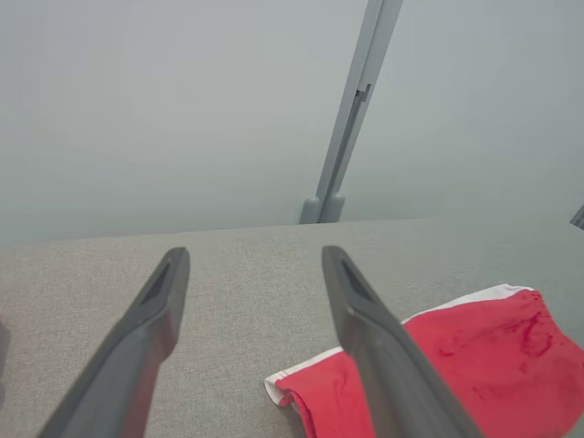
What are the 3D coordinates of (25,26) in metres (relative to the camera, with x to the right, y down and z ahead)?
(-0.372, -0.270, 0.425)

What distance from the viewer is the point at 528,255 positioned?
1.825ft

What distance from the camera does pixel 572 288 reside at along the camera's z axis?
506mm

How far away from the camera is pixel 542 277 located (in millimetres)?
510

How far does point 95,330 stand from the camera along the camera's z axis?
0.996ft

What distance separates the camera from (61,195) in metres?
0.593

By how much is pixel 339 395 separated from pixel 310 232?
0.259m

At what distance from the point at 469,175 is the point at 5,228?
1094 mm

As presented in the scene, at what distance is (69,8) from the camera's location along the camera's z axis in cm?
43.2

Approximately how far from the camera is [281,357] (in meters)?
0.315

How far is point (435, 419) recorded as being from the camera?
58 millimetres

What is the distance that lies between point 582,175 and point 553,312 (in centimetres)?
92.6

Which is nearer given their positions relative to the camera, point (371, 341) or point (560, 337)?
point (371, 341)

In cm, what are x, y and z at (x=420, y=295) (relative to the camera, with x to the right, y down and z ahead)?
(15.1, 9.1, 41.8)

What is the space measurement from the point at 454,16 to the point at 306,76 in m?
0.311

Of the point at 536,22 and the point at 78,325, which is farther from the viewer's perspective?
the point at 536,22

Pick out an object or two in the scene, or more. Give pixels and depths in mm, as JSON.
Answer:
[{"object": "shorts", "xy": [482, 354], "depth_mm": 325}]

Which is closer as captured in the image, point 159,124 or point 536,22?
point 159,124
